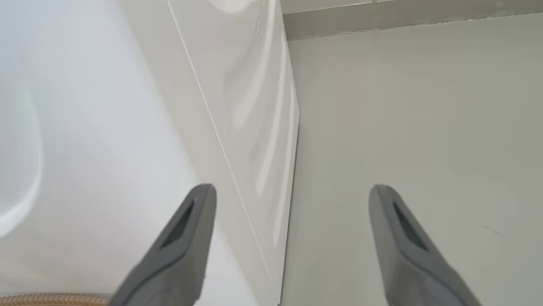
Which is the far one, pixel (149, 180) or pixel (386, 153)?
pixel (386, 153)
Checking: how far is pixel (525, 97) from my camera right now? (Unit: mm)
about 629 millimetres
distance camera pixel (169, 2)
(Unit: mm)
about 209 millimetres
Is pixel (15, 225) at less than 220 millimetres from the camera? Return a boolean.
false
